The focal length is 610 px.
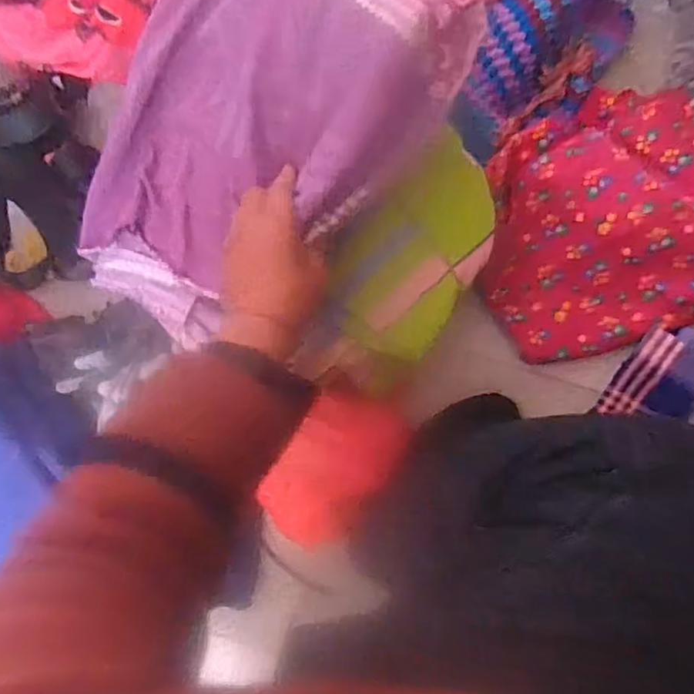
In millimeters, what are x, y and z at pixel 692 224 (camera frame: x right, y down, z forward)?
(335, -118, 586)

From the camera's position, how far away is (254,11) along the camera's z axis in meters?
0.50

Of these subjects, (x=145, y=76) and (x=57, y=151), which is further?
(x=57, y=151)

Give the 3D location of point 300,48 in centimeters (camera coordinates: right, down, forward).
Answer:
(-3.5, -23.0, 48.3)

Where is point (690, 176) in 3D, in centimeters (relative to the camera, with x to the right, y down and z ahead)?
(34.6, -17.1, 61.1)

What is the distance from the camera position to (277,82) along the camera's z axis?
0.49 m

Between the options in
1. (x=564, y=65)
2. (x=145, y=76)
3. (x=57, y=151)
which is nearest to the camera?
(x=145, y=76)

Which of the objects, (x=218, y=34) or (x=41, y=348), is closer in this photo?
(x=218, y=34)

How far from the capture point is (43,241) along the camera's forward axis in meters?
0.75

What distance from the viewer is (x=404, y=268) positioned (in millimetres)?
555

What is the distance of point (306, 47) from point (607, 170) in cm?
31.1

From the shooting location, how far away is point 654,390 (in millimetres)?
620

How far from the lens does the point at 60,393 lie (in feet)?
2.13

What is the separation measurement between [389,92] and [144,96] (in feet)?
0.77

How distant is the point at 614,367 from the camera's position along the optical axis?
2.100ft

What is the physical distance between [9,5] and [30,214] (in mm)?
215

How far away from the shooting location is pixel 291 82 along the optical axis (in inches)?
19.31

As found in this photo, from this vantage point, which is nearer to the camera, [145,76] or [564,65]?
[145,76]

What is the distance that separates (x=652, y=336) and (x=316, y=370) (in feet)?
1.15

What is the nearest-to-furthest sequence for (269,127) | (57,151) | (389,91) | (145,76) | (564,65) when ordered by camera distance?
(389,91), (269,127), (145,76), (564,65), (57,151)

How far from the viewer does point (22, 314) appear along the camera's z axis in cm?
73.3

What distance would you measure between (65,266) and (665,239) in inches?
26.28

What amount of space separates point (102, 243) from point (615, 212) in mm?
501
